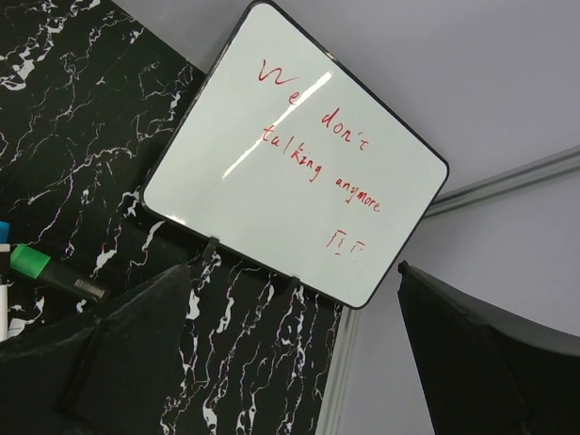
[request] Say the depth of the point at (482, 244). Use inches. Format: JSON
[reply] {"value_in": 23}
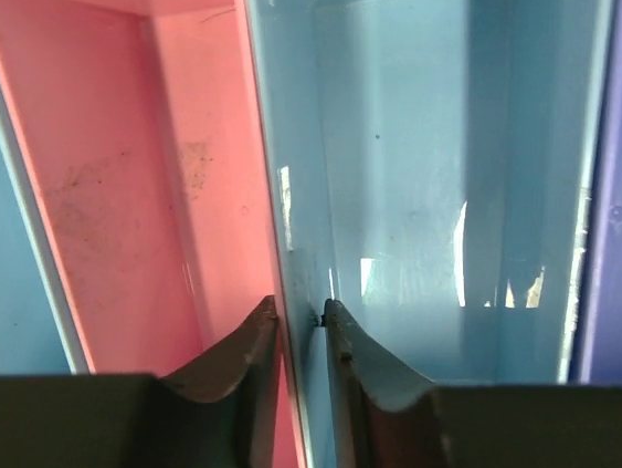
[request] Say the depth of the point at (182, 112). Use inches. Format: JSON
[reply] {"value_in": 7}
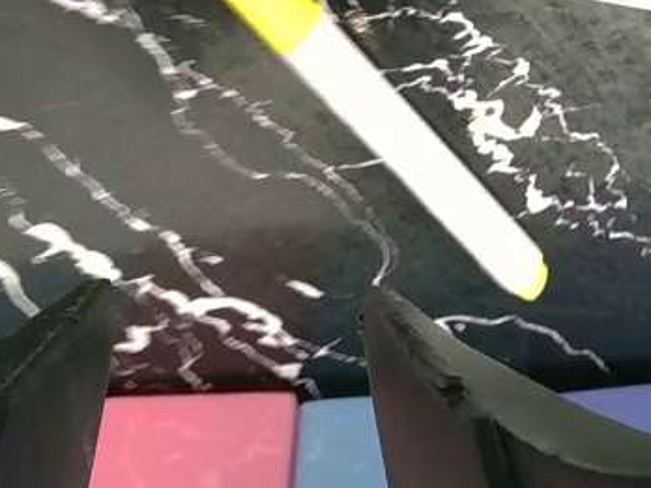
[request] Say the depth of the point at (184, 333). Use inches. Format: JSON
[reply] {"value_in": 9}
